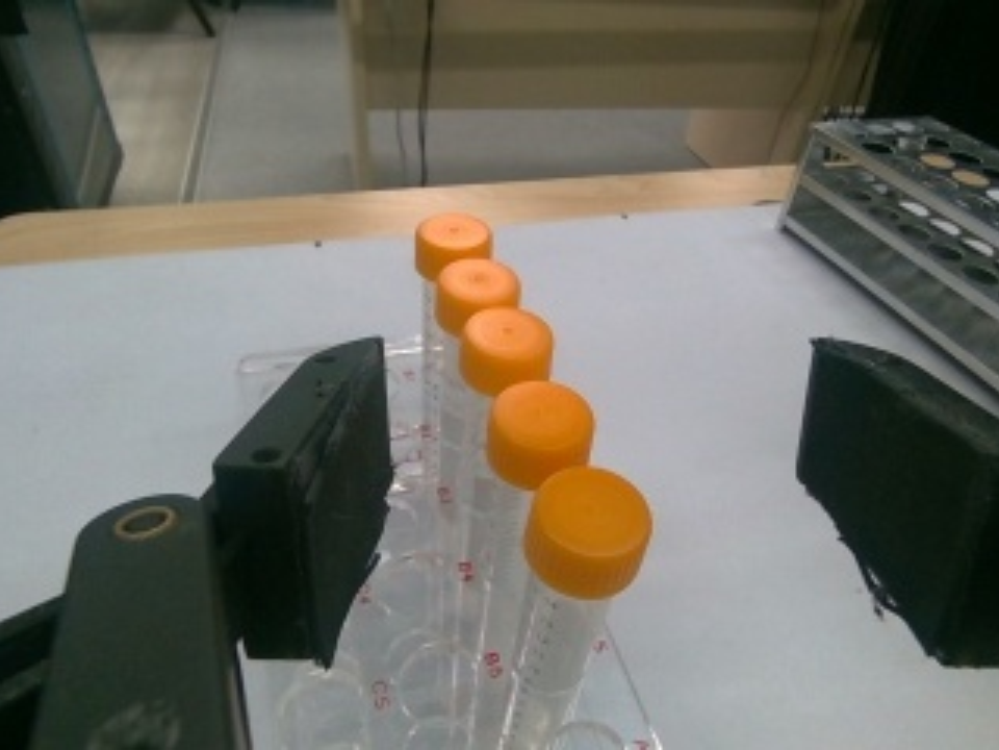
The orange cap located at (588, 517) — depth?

4.5 inches

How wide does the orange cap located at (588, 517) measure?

0.8 inches

